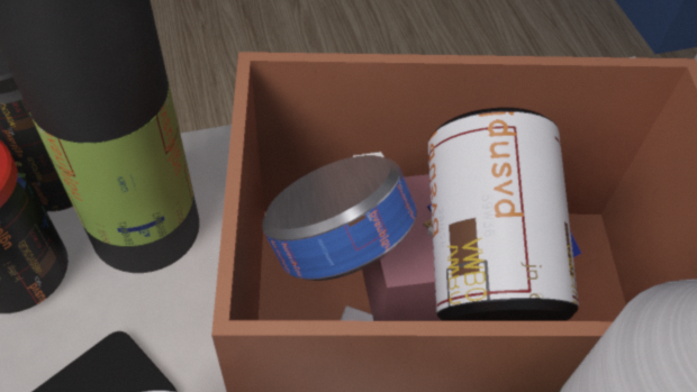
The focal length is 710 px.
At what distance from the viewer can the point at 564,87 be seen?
48.0 centimetres

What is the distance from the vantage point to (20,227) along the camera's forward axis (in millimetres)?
467

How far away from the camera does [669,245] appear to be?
486 millimetres

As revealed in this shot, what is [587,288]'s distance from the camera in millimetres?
558

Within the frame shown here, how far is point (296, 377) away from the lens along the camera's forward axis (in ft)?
1.260

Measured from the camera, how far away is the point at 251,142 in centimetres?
46.4

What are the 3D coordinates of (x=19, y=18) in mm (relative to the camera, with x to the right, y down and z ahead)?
(-167, -90, 361)

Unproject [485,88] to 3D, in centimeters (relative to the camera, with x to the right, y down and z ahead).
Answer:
(9.2, -7.2, 47.9)

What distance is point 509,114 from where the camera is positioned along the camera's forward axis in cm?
37.8

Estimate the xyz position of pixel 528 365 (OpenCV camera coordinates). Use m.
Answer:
(0.096, 0.091, 0.376)

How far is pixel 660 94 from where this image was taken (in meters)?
0.488

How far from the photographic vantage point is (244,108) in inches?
16.90
